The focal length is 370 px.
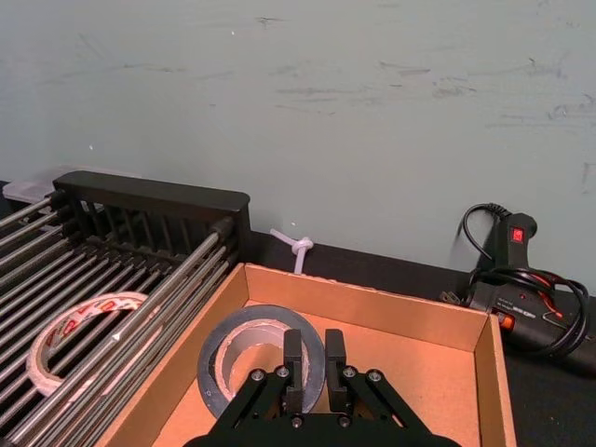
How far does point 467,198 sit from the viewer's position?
329mm

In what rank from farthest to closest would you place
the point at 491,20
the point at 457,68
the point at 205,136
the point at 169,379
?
the point at 205,136, the point at 457,68, the point at 491,20, the point at 169,379

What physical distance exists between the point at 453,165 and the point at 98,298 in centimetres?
32.4

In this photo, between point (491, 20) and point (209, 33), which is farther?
point (209, 33)

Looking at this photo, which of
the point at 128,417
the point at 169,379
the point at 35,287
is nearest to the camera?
the point at 128,417

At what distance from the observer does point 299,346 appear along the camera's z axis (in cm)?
16.4

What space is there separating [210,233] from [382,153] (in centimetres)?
17.1

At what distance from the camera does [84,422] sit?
7.36 inches

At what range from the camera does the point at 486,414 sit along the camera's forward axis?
8.50 inches

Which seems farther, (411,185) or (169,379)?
(411,185)

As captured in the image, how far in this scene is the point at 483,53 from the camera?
27.1 cm

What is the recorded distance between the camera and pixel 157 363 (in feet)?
0.771

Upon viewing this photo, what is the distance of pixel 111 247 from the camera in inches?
15.29

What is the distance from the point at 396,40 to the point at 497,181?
145 mm

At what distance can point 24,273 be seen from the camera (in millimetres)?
347

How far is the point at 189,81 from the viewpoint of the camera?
38.0 centimetres

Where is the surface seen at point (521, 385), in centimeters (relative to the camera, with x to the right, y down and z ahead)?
(15.3, 10.8, 25.1)

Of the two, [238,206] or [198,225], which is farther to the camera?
[198,225]

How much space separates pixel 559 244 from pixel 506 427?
7.89 inches

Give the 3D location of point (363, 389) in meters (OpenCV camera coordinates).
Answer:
(0.025, 0.064, 0.145)

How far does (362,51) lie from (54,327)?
32.9 centimetres

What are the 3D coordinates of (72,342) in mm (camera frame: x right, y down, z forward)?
(-181, 90, 289)

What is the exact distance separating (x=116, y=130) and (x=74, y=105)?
6.9 centimetres
